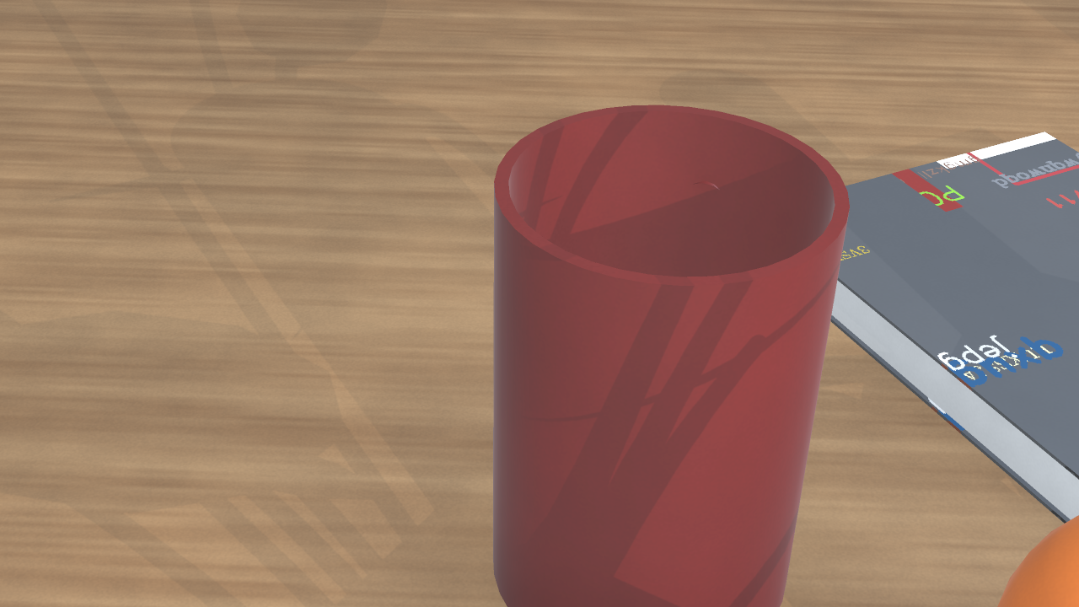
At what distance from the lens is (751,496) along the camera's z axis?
0.304m

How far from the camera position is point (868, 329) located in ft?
1.412

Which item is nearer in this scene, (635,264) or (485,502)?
(635,264)

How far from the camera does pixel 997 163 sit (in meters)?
0.495

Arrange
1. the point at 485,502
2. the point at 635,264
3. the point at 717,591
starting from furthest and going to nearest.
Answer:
the point at 485,502, the point at 635,264, the point at 717,591

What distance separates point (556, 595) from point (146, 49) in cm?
36.2

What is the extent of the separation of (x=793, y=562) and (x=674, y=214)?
0.094 metres

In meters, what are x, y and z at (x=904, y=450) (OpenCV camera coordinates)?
(0.101, 0.041, 0.395)

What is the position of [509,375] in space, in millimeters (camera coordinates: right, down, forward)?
(-6, 15, 304)

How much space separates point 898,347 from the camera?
0.420 metres

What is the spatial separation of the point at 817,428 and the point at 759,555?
0.091 metres

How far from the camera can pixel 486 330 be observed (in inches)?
17.21

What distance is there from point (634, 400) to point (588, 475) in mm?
24

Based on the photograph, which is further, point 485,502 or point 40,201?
point 40,201

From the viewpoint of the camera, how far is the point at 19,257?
18.29 inches

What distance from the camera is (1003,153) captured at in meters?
0.501

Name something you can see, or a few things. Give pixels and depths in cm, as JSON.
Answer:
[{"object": "mug", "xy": [657, 370], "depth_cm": 27.8}]

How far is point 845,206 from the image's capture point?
291 mm
